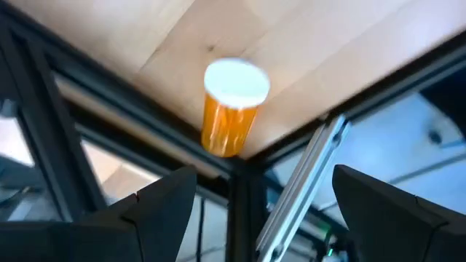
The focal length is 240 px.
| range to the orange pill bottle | 172 millimeters |
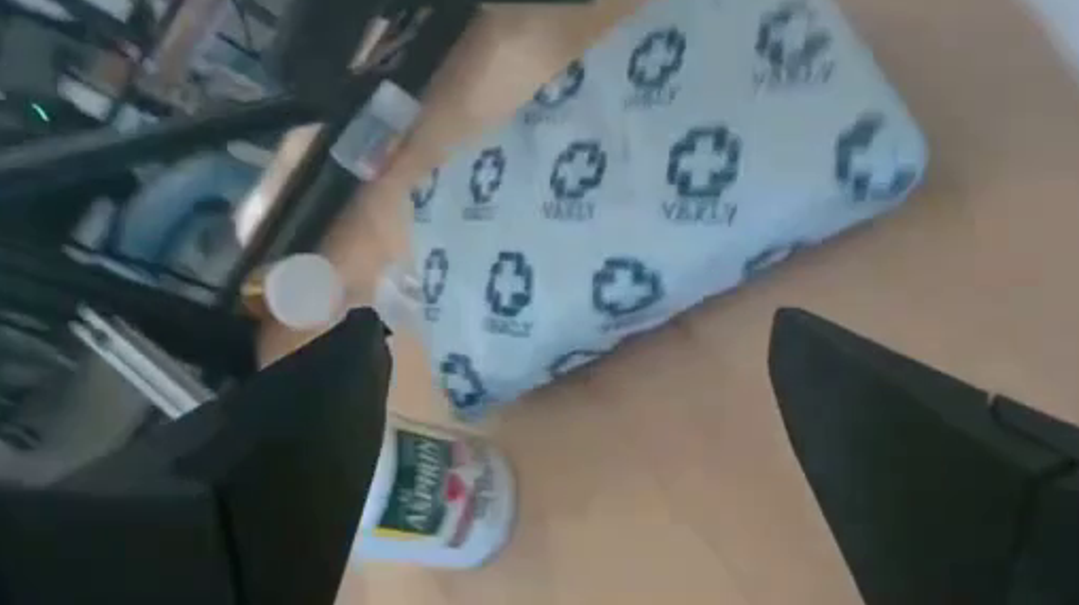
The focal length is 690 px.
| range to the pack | 210 millimeters |
